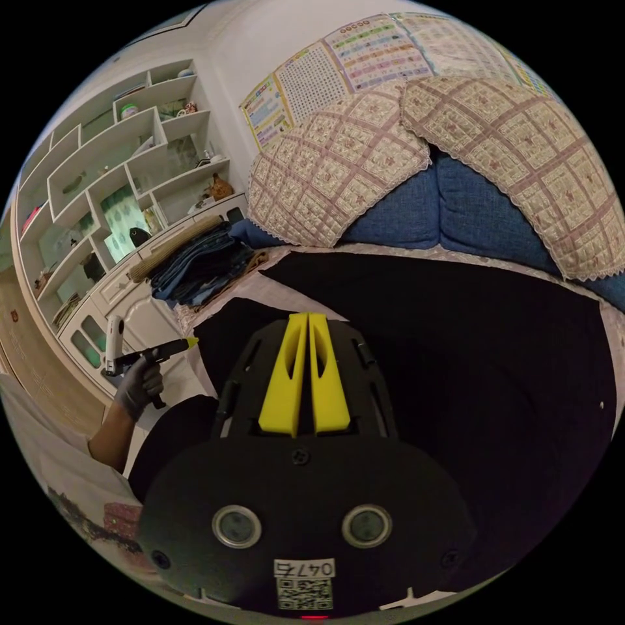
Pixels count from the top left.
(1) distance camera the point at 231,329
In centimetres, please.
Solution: 57.6 centimetres
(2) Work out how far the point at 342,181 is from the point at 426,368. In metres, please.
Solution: 0.763 metres
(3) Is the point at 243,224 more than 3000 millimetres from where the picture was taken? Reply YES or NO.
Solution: NO
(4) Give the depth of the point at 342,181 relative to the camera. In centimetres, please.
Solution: 64.9 centimetres
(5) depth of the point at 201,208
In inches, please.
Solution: 55.9 inches
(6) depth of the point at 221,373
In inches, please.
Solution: 17.2 inches
